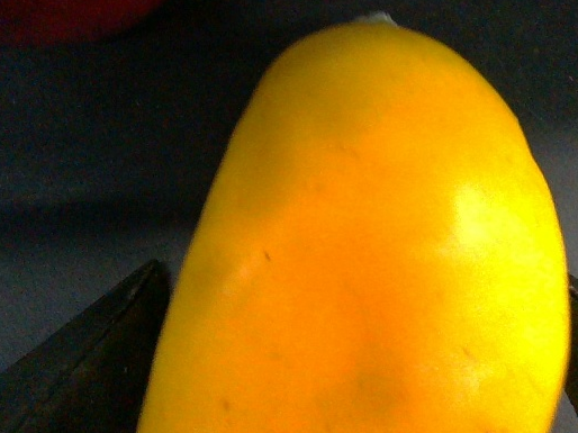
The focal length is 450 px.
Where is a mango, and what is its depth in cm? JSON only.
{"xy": [368, 258], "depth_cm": 5.8}
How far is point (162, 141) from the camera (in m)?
0.11
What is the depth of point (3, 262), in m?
0.10
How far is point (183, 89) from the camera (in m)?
0.11
